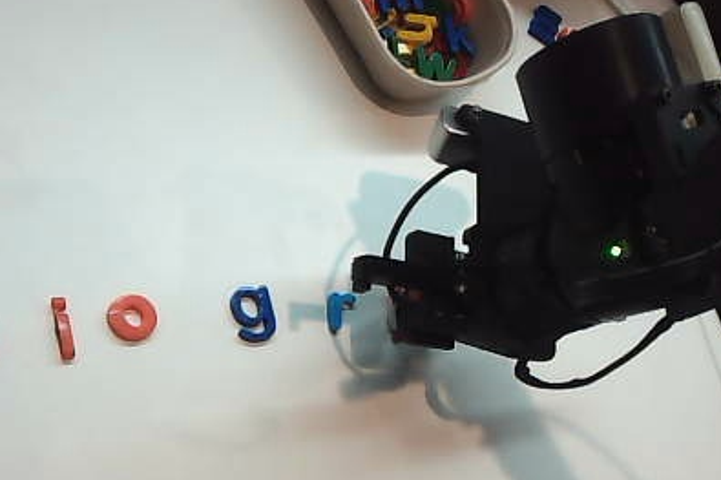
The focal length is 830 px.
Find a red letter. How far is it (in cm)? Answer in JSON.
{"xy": [128, 303], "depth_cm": 43.3}
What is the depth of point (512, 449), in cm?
51.2
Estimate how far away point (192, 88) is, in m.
0.50
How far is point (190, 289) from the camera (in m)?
0.46
